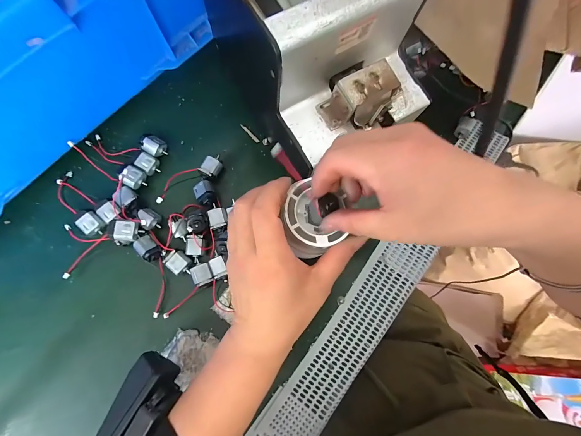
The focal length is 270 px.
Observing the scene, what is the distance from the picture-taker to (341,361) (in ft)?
0.869

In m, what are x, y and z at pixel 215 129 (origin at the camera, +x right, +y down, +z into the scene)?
(-0.084, -0.099, 0.307)

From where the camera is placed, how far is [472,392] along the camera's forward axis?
0.291 metres

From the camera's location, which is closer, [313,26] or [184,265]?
[313,26]

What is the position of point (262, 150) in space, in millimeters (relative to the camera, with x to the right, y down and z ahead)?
(-31, -74, 303)

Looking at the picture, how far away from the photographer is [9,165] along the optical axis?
242 millimetres

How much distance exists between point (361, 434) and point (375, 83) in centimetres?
32.0

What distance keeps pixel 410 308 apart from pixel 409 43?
1.075ft

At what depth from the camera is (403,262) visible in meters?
0.284

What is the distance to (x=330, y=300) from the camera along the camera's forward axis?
0.907 feet

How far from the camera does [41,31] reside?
6.97 inches

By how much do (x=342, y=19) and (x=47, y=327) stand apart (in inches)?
14.23

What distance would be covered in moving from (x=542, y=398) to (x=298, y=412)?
2.638 ft

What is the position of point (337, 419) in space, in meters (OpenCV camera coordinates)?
(0.049, 0.208, 0.285)

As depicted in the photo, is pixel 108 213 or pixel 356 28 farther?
pixel 108 213

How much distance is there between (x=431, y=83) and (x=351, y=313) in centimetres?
27.0

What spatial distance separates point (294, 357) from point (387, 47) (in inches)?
11.54

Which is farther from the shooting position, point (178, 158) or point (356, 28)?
point (178, 158)

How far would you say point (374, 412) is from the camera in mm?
277

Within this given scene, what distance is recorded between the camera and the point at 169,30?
262 millimetres

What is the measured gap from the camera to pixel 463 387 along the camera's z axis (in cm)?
29.4
